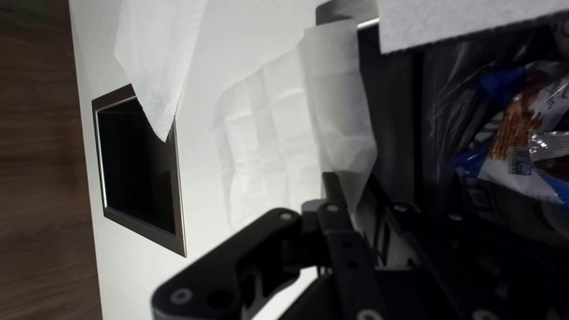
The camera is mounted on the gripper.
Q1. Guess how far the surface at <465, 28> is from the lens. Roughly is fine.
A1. 122 mm

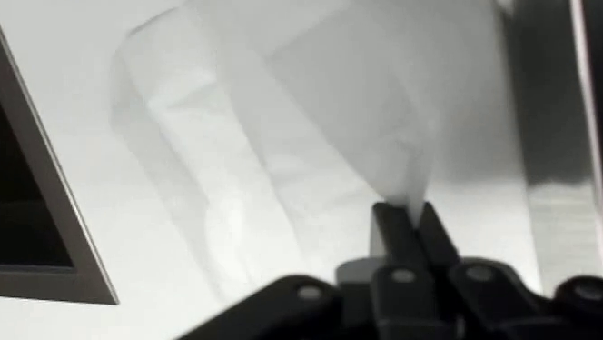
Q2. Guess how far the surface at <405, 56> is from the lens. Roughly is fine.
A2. 179 mm

